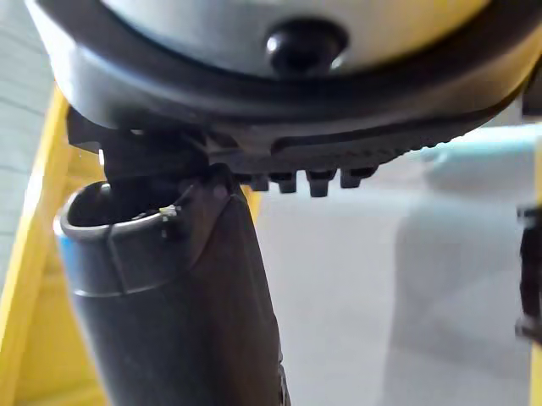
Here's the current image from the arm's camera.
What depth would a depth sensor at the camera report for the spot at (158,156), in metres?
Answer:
0.064 m
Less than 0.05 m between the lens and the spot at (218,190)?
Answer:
no
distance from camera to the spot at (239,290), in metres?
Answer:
0.072 m
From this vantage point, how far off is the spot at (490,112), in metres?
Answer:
0.063 m
